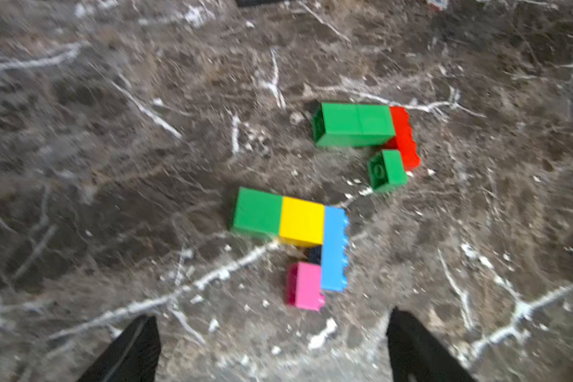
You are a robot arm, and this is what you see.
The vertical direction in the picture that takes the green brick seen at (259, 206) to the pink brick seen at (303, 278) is down.
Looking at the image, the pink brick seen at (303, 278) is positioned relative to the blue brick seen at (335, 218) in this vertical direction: down.
